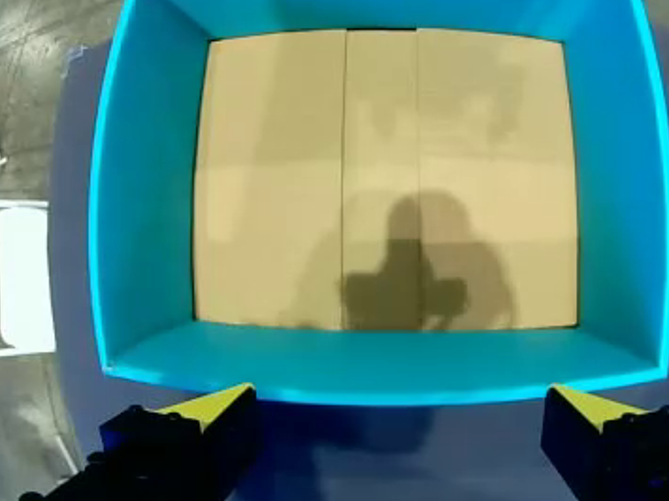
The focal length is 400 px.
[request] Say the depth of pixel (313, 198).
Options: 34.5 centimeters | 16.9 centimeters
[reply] 34.5 centimeters
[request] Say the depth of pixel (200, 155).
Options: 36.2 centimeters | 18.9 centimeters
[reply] 36.2 centimeters
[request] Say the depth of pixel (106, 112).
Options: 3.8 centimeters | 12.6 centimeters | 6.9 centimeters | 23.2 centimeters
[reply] 23.2 centimeters
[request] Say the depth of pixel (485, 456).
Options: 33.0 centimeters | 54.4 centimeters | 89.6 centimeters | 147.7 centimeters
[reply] 33.0 centimeters
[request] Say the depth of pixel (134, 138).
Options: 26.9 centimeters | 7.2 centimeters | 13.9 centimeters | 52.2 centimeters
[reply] 26.9 centimeters
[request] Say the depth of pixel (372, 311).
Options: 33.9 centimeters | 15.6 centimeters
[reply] 33.9 centimeters
